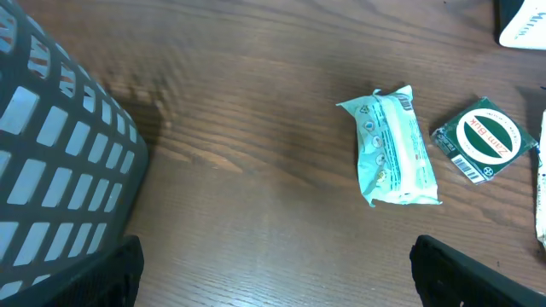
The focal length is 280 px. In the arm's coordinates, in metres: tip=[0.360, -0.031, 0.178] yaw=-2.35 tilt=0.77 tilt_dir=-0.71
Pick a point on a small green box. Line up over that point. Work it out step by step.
Small green box: pixel (480, 139)
Spot straight below the gripper: (285, 246)
Gap right in the image ≈ 0.186 m
Gap up in the image ≈ 0.099 m
Image right, in the arm's axes = (cos(yaw), sin(yaw)) = (cos(-2.35), sin(-2.35)) = (-0.703, -0.711)
Image up, in the arm's axes = (-sin(yaw), cos(yaw)) = (0.711, -0.703)
Move = gap right · image right + gap up · image up = 0.186 · (-0.703, -0.711) + 0.099 · (0.711, -0.703) = (-0.060, -0.202) m
Target = tip + move = (0.360, -0.031) + (-0.060, -0.202) = (0.300, -0.233) m
Length of the move = √((-0.060)² + (-0.202)²) = 0.211 m
Lined up already (within 0.02 m)? 0.211 ≥ 0.02, so no
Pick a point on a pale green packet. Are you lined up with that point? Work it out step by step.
Pale green packet: pixel (397, 180)
Spot straight below the gripper: (285, 246)
Gap right in the image ≈ 0.101 m
Gap up in the image ≈ 0.059 m
Image right, in the arm's axes = (cos(yaw), sin(yaw)) = (cos(-2.35), sin(-2.35)) = (-0.703, -0.711)
Image up, in the arm's axes = (-sin(yaw), cos(yaw)) = (0.711, -0.703)
Move = gap right · image right + gap up · image up = 0.101 · (-0.703, -0.711) + 0.059 · (0.711, -0.703) = (-0.029, -0.113) m
Target = tip + move = (0.360, -0.031) + (-0.029, -0.113) = (0.331, -0.144) m
Length of the move = √((-0.029)² + (-0.113)²) = 0.117 m
Lined up (within 0.02 m)? 0.117 ≥ 0.02, so no
